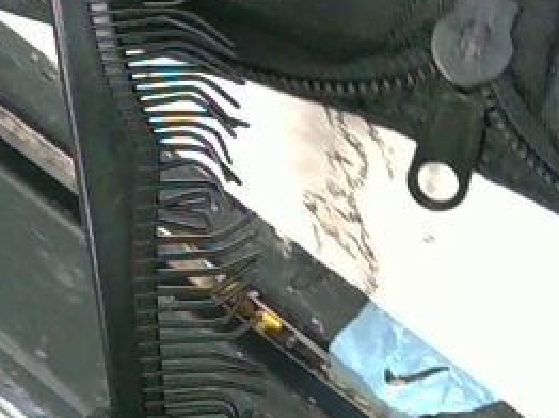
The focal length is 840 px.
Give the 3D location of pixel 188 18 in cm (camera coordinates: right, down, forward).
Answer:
(-1.2, -2.6, 11.7)

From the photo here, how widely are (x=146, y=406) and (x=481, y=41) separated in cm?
7.1

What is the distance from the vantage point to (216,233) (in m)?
0.124

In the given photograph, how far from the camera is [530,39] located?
0.123 metres

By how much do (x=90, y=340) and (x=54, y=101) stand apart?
0.183ft

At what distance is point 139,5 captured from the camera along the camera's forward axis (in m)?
0.113

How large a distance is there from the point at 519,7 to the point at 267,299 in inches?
3.46

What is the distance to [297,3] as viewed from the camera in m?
0.141

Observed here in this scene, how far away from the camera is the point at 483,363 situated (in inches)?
5.98

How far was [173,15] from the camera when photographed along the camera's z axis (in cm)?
11.6

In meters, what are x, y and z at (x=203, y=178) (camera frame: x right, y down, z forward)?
(-0.011, -0.004, 0.123)

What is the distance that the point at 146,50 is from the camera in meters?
0.115

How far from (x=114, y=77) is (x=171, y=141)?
0.039ft

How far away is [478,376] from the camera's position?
15.3 cm

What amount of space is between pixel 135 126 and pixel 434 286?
0.064 m

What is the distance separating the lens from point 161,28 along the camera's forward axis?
11.5cm

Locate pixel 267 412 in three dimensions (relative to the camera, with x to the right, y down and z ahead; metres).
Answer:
(-0.003, 0.045, 0.180)

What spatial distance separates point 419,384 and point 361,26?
0.080 m
